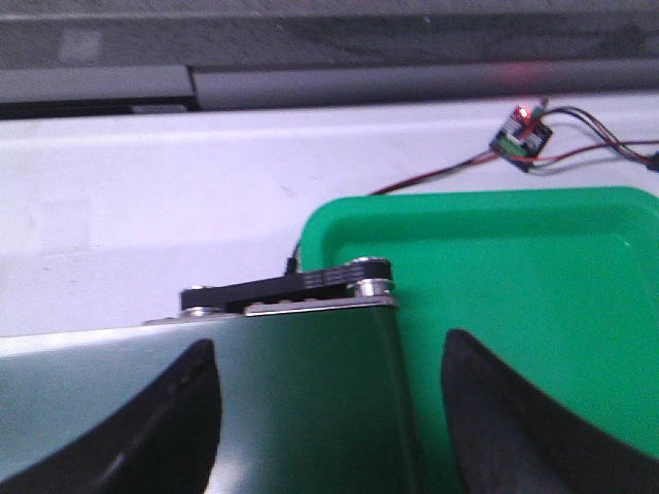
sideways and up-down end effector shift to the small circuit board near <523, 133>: 15 cm right, 1 cm up
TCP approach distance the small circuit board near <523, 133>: 30 cm
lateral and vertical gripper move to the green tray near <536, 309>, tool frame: 14 cm right, 10 cm down
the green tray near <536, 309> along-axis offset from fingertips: 20 cm
